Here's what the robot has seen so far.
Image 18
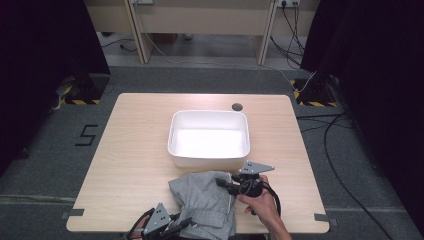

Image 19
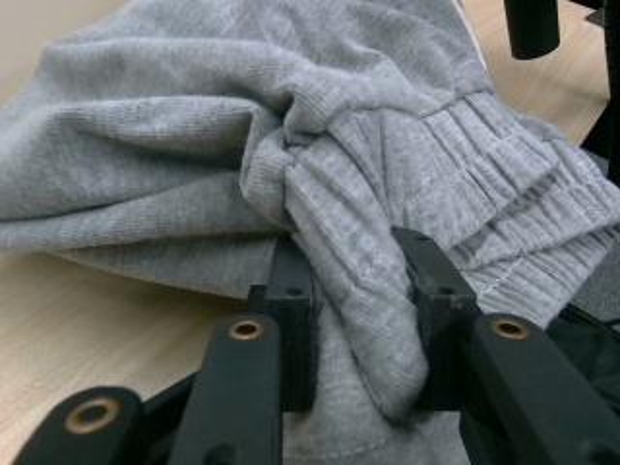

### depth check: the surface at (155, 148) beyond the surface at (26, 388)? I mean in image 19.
no

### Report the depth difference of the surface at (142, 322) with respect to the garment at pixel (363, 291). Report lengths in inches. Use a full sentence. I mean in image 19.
From the viewpoint, the surface at (142, 322) is farther than the garment at pixel (363, 291) by approximately 2.5in.

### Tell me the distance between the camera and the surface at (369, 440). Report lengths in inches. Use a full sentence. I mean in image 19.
In camera coordinates, the surface at (369, 440) has a depth of 3.1in.

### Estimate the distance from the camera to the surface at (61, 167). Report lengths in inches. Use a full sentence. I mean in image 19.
The camera sees the surface at (61, 167) at a depth of 3.9in.

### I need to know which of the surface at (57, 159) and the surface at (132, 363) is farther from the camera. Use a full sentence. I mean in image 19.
Of the surface at (57, 159) and the surface at (132, 363), the camera is farther from the surface at (132, 363).

